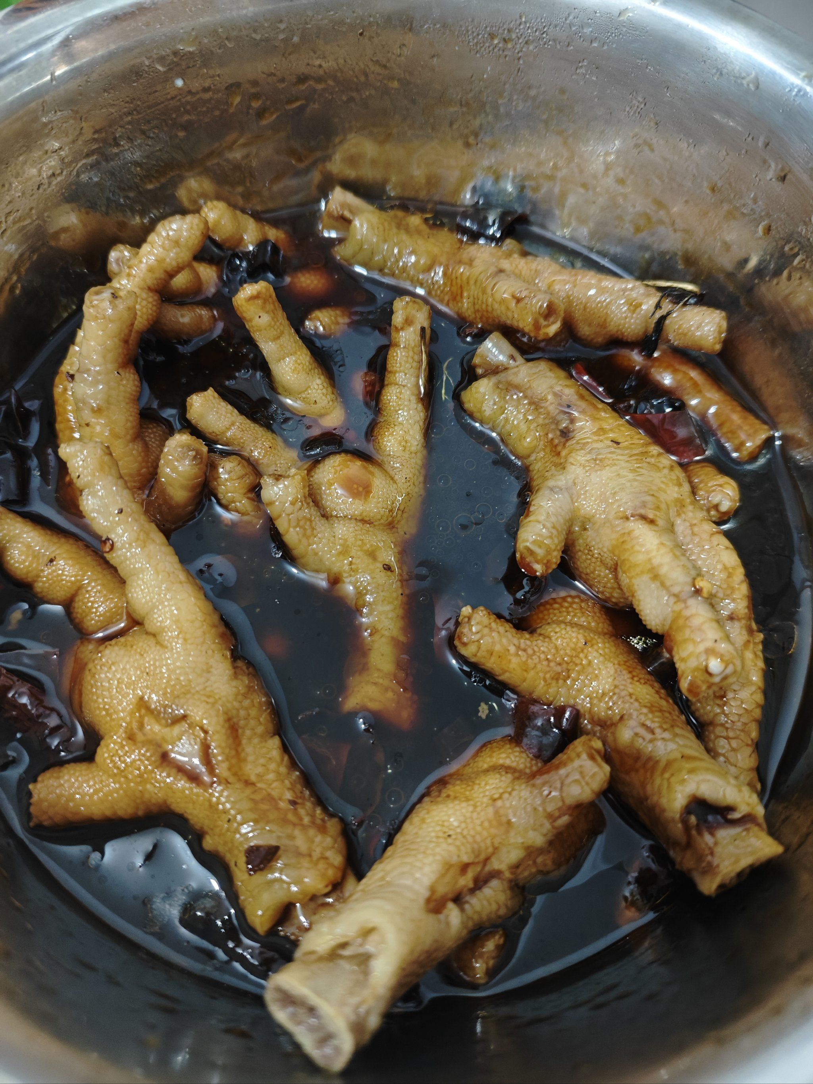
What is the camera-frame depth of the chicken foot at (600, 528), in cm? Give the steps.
Edges: (492, 335), (757, 790)
Actual size across the view ~ 12.6 cm
Apparent size = sqrt((757 - 492)**2 + (790 - 335)**2) = 527 px
Focal length ~ 750 px
Distance from the camera = focal length * actual size / apparent size = 750 * 12.6 / 527 = 17.9 cm
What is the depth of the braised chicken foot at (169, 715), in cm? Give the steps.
Edges: (63, 450), (338, 881)
Actual size across the view ~ 11.0 cm
Apparent size = sqrt((338 - 63)**2 + (881 - 450)**2) = 511 px
Distance from the camera = focal length * actual size / apparent size = 750 * 11.0 / 511 = 16.1 cm
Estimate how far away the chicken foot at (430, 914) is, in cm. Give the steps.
Edges: (284, 1028), (590, 735)
Actual size across the view ~ 8.2 cm
Apparent size = sqrt((590 - 284)**2 + (1028 - 735)**2) = 424 px
Distance from the camera = focal length * actual size / apparent size = 750 * 8.2 / 424 = 14.5 cm
